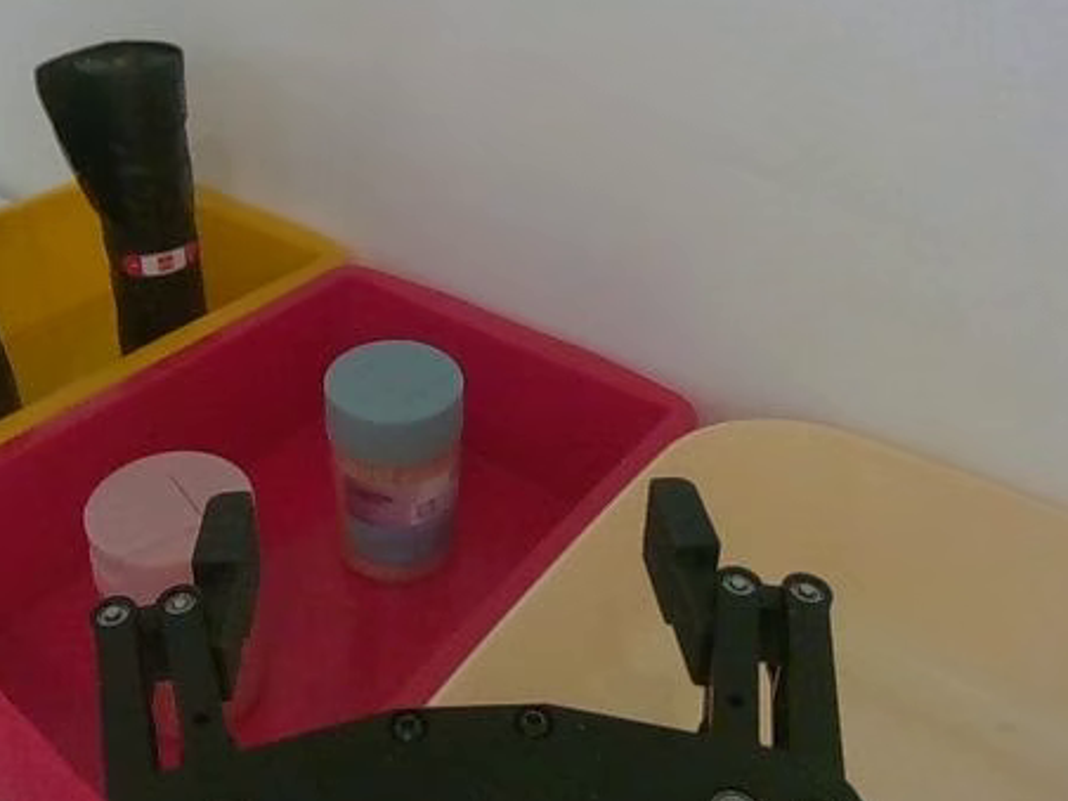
<question>To grasp the blue-lidded jar, what opening width is needed, in cm? Format: JSON</question>
<answer>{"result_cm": 4.3}</answer>
<question>Can u tell how long the blue-lidded jar is
I need it in cm. Format: JSON</question>
<answer>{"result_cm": 8.8}</answer>
<question>I'd like the distance from the camera to the blue-lidded jar. I need it in cm. Format: JSON</question>
<answer>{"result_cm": 31.8}</answer>
